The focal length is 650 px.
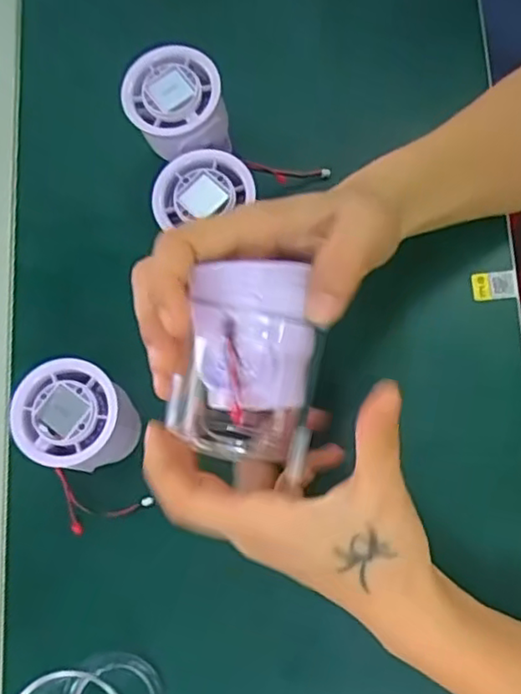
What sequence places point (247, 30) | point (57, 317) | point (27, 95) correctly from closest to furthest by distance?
point (57, 317) → point (27, 95) → point (247, 30)

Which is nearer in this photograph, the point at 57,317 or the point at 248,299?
the point at 248,299

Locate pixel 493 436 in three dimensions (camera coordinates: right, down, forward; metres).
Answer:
(0.128, 0.050, 0.342)

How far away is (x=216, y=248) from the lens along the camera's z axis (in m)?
0.255

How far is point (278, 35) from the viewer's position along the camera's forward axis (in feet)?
1.787

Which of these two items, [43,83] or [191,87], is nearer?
[191,87]

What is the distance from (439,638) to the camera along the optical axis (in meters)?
0.255

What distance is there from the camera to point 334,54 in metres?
0.545

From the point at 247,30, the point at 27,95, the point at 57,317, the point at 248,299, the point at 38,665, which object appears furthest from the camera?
the point at 247,30

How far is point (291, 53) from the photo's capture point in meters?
0.552

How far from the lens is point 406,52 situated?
526 mm

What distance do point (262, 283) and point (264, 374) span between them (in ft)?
0.112

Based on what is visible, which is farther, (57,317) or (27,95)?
(27,95)

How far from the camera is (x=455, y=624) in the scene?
255 millimetres

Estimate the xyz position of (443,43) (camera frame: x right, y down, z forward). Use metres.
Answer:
(0.143, -0.232, 0.511)

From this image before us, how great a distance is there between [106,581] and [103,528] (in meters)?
0.028

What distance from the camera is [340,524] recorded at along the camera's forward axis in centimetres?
24.9

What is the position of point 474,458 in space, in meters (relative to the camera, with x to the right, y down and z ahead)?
(0.117, 0.061, 0.338)

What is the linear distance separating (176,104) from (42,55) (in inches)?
6.14

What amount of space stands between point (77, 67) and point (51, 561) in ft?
1.078

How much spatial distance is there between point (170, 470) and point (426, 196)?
180 mm

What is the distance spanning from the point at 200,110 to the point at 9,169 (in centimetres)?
14.6

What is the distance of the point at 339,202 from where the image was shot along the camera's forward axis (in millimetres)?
275
